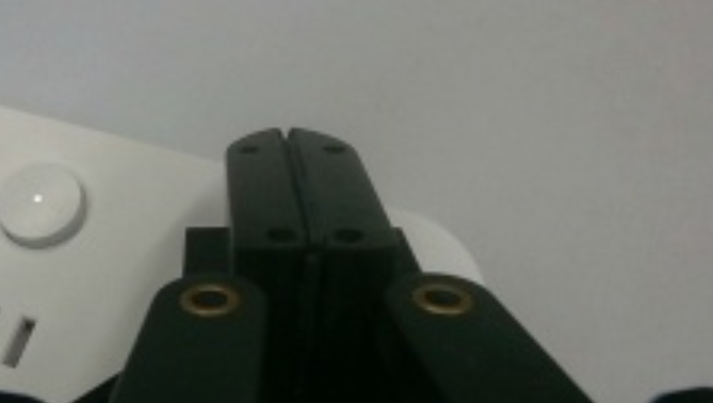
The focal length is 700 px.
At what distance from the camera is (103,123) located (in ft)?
0.501

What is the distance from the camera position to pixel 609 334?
0.468 feet

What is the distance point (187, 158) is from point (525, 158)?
0.079 m

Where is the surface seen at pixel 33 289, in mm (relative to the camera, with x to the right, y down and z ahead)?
(-51, 14, 102)

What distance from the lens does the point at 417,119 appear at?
6.42 inches

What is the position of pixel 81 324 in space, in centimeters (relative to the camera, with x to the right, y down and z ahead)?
(-4.2, 1.9, 10.1)

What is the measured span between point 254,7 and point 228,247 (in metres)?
0.103

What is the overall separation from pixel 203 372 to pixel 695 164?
136mm

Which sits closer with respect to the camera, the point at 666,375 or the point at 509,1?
the point at 666,375

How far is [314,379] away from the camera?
8.4 cm

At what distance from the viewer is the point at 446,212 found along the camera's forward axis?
15.2 centimetres

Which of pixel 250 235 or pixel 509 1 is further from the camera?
pixel 509 1

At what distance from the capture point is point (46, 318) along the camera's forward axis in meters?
0.100

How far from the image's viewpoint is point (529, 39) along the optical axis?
7.02 inches

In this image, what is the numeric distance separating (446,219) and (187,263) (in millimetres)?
74

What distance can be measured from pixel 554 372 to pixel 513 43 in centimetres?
12.3

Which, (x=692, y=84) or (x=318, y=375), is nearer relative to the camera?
(x=318, y=375)

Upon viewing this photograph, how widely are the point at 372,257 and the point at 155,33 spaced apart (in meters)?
0.110

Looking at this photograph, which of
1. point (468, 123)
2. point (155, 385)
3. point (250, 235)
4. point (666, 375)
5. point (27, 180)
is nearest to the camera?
point (155, 385)

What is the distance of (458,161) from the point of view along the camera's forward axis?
0.521 feet

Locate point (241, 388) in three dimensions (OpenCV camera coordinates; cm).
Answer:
(-1.1, 1.7, 6.2)

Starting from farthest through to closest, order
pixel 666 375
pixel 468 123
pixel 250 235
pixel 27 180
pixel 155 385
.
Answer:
pixel 468 123
pixel 666 375
pixel 27 180
pixel 250 235
pixel 155 385

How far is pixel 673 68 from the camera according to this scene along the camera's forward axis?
0.178m
